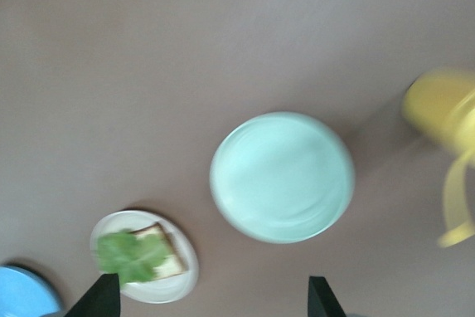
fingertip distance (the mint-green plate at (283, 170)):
32.4 cm.
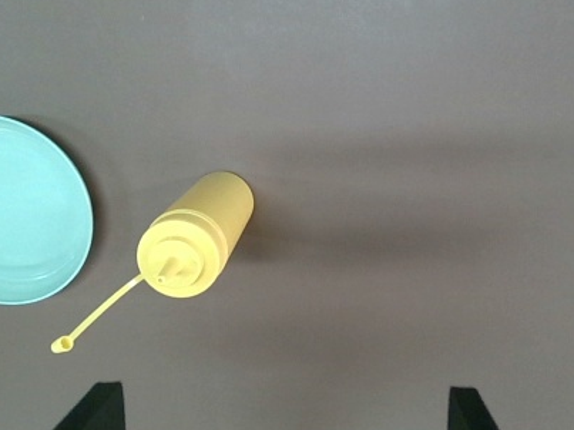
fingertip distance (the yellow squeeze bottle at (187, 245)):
24.4 cm.
